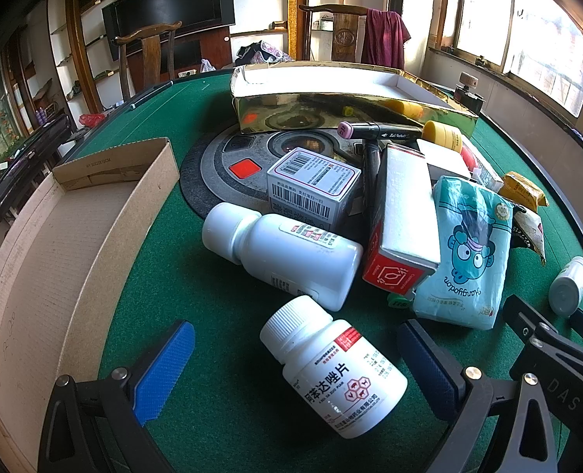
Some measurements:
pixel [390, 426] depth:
7.7 cm
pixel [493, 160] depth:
23.1 cm
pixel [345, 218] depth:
14.7 cm
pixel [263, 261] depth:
10.4 cm
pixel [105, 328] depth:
10.1 cm
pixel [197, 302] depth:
12.0 cm
